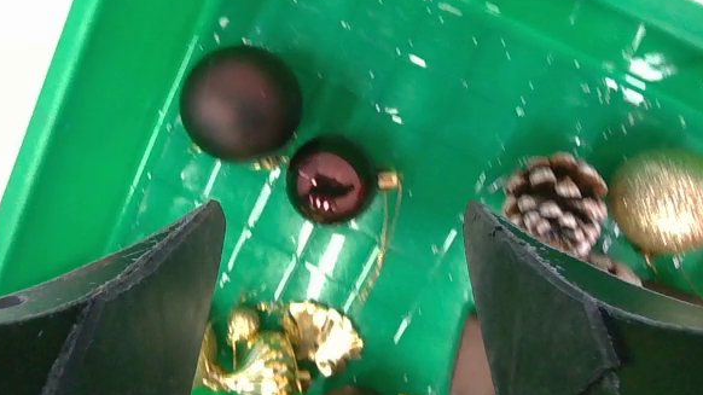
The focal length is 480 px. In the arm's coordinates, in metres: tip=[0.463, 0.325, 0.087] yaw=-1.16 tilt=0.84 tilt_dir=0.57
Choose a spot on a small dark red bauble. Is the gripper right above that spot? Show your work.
Small dark red bauble: pixel (330, 180)
Spot straight below the gripper: (359, 200)
Gap right in the image: about -0.011 m
Gap up in the image: about 0.007 m
Image right, in the arm's axes = (cos(yaw), sin(yaw)) = (cos(-1.16), sin(-1.16)) = (0.399, -0.917)
Image up, in the arm's axes = (-sin(yaw), cos(yaw)) = (0.917, 0.399)
Move = gap right * image right + gap up * image up = -0.011 * (0.399, -0.917) + 0.007 * (0.917, 0.399) = (0.002, 0.013) m
Target = tip + move = (0.463, 0.325) + (0.002, 0.013) = (0.465, 0.338) m
Distance to move = sqrt(0.002^2 + 0.013^2) = 0.013 m
Lined up (within 0.02 m)? 0.013 < 0.02, so yes
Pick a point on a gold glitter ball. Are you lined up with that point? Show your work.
Gold glitter ball: pixel (670, 201)
Spot straight below the gripper: (359, 200)
Gap right in the image: about 0.107 m
Gap up in the image: about 0.003 m
Image right, in the arm's axes = (cos(yaw), sin(yaw)) = (cos(-1.16), sin(-1.16)) = (0.399, -0.917)
Image up, in the arm's axes = (-sin(yaw), cos(yaw)) = (0.917, 0.399)
Move = gap right * image right + gap up * image up = 0.107 * (0.399, -0.917) + 0.003 * (0.917, 0.399) = (0.045, -0.097) m
Target = tip + move = (0.463, 0.325) + (0.045, -0.097) = (0.508, 0.228) m
Distance to move = sqrt(0.045^2 + (-0.097)^2) = 0.107 m
Lined up (within 0.02 m)? 0.107 >= 0.02, so no
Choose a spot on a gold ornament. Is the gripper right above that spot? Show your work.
Gold ornament: pixel (272, 352)
Spot straight below the gripper: (359, 200)
Gap right in the image: about -0.039 m
Gap up in the image: about -0.069 m
Image right, in the arm's axes = (cos(yaw), sin(yaw)) = (cos(-1.16), sin(-1.16)) = (0.399, -0.917)
Image up, in the arm's axes = (-sin(yaw), cos(yaw)) = (0.917, 0.399)
Move = gap right * image right + gap up * image up = -0.039 * (0.399, -0.917) + (-0.069) * (0.917, 0.399) = (-0.079, 0.008) m
Target = tip + move = (0.463, 0.325) + (-0.079, 0.008) = (0.384, 0.333) m
Distance to move = sqrt((-0.079)^2 + 0.008^2) = 0.079 m
Lined up (within 0.02 m)? 0.079 >= 0.02, so no
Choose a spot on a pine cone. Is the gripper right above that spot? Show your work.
Pine cone: pixel (556, 197)
Spot straight below the gripper: (359, 200)
Gap right in the image: about 0.071 m
Gap up in the image: about 0.003 m
Image right, in the arm's axes = (cos(yaw), sin(yaw)) = (cos(-1.16), sin(-1.16)) = (0.399, -0.917)
Image up, in the arm's axes = (-sin(yaw), cos(yaw)) = (0.917, 0.399)
Move = gap right * image right + gap up * image up = 0.071 * (0.399, -0.917) + 0.003 * (0.917, 0.399) = (0.031, -0.064) m
Target = tip + move = (0.463, 0.325) + (0.031, -0.064) = (0.494, 0.261) m
Distance to move = sqrt(0.031^2 + (-0.064)^2) = 0.071 m
Lined up (within 0.02 m)? 0.071 >= 0.02, so no
